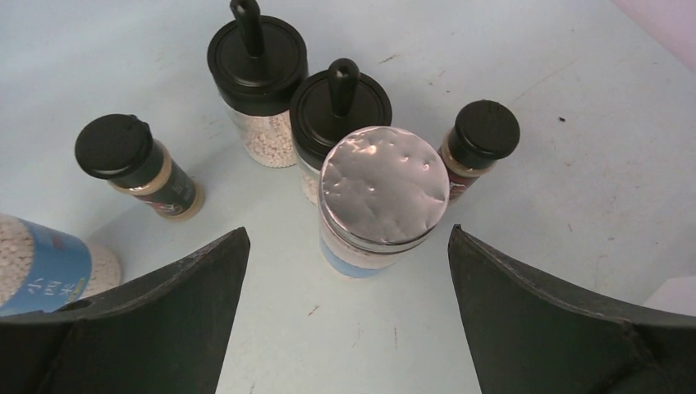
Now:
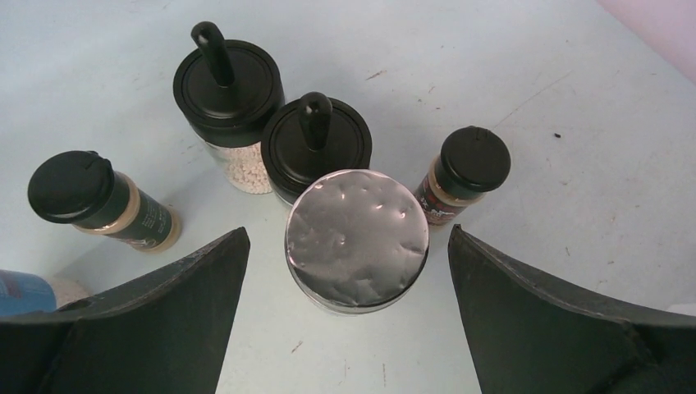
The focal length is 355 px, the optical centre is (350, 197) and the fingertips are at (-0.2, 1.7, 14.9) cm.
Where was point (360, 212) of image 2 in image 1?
[388, 163]
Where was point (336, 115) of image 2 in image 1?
[360, 85]
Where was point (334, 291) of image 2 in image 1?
[364, 230]
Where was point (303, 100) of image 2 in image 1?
[333, 66]
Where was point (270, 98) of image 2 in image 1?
[296, 71]
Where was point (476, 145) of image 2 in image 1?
[488, 117]
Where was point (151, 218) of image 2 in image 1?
[179, 184]
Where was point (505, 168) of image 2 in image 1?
[515, 139]
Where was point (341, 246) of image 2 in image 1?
[370, 192]
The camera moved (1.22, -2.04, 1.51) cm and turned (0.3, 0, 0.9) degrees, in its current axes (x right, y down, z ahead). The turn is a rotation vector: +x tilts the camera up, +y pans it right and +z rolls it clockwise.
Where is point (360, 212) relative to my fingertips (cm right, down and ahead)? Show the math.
In image 1: (388, 163)
Lens distortion: small
With the camera's turn undone = (388, 163) rotated by (-0.3, 0, -0.9) degrees = (387, 164)
Shift in y = 164 - 212 = -48 px
Pixels from centre = 164 - 197 = -33 px
Depth = (focal length * move down - pixels from centre * move ahead) / shift = (355 * (-2.04) - (-33) * 1.51) / (-48) = (-724.2 - (-49.83)) / (-48) = -674.37 / (-48) = 14.0 cm
Right of the camera = (x - centre x) * depth / focal length = (360 - 350) * 14.0 / 355 = 0.4 cm
Down from the camera = (y - centre y) * depth / focal length = (212 - 197) * 14.0 / 355 = 0.6 cm
From the fingertips = (right, down, depth) - fingertips = (0.4, 0.6, 14.0) - (-0.2, 1.7, 14.9) = (0.6, -1.1, -0.9) cm
If I closed now, would that point be between the fingertips? maybe
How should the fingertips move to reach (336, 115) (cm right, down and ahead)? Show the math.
In image 1: (360, 85)
Lens distortion: small
With the camera's turn undone = (360, 85) rotated by (-0.3, 0, -0.9) degrees = (358, 87)
Shift in y = 87 - 115 = -28 px
Pixels from centre = 87 - 197 = -110 px
Depth = (focal length * move down - pixels from centre * move ahead) / shift = (355 * (-2.04) - (-110) * 1.51) / (-28) = (-724.2 - (-166.1)) / (-28) = -558.1 / (-28) = 19.9 cm
Right of the camera = (x - centre x) * depth / focal length = (336 - 350) * 19.9 / 355 = -0.8 cm
Down from the camera = (y - centre y) * depth / focal length = (115 - 197) * 19.9 / 355 = -4.6 cm
From the fingertips = (right, down, depth) - fingertips = (-0.8, -4.6, 19.9) - (-0.2, 1.7, 14.9) = (-0.6, -6.3, 5.0) cm
If I closed now, would that point be between the fingertips? no
